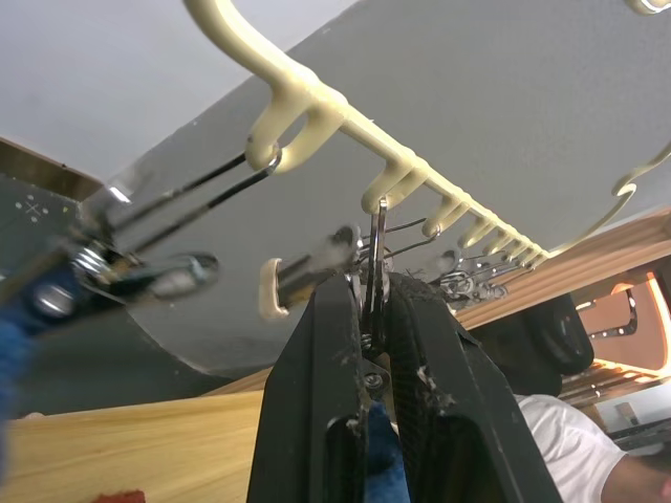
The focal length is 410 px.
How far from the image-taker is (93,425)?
25.9cm

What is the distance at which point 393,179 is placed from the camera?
0.12m

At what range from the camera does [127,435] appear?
10.85 inches

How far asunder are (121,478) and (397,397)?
10.51 inches

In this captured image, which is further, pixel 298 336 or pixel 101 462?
pixel 101 462

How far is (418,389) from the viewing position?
64 mm

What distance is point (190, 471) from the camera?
1.012ft

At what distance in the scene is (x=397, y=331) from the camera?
80 millimetres

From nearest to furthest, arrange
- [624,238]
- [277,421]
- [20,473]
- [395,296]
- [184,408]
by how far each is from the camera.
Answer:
[277,421] < [395,296] < [20,473] < [184,408] < [624,238]

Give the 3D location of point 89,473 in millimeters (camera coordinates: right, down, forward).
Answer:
(-148, 137, 247)

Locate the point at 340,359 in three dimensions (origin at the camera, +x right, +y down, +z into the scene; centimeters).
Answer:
(0.1, 1.8, 6.6)

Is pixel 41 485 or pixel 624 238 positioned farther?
pixel 624 238

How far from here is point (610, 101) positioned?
22.15 inches

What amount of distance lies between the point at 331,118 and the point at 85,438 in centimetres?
26.3

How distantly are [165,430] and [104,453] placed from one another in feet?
0.16

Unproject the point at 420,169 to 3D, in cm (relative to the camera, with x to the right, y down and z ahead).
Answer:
(2.7, -2.4, 12.3)

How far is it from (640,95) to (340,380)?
0.67 m

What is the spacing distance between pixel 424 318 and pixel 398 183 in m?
0.06

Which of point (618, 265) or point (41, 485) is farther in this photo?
point (618, 265)

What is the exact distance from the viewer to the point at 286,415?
6.1cm

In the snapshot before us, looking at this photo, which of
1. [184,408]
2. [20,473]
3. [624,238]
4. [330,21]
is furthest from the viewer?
[330,21]

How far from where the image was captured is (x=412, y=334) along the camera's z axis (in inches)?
2.83

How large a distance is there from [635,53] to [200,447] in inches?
27.57
